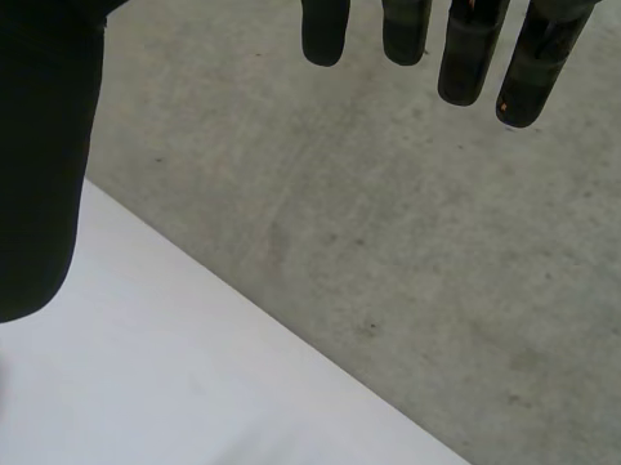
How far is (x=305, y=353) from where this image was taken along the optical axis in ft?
2.304

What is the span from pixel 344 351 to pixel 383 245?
0.161m

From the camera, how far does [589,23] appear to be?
1.948 feet

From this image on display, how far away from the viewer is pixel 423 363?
0.683m

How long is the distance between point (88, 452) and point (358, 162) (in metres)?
0.476

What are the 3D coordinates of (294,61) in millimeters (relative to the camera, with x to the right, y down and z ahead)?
(-23, -242, 721)

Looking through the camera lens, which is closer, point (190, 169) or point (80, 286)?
point (80, 286)

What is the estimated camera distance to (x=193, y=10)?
2.532ft

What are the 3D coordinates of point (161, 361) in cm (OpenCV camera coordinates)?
(-15.4, 13.3, 52.0)

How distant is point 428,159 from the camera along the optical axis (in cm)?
66.6

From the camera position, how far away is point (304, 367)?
26.29 inches

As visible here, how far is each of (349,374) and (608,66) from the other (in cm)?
50.5

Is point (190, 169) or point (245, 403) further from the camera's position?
point (190, 169)

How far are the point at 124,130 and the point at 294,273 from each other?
1.220ft

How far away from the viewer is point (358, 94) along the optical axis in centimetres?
69.2

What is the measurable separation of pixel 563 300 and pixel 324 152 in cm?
36.3

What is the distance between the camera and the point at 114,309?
1.828 ft

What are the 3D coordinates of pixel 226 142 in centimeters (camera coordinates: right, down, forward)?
(-12.7, -13.6, 76.5)

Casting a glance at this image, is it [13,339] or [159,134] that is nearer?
[13,339]

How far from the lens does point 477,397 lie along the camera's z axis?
2.169ft

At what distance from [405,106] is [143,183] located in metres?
0.431
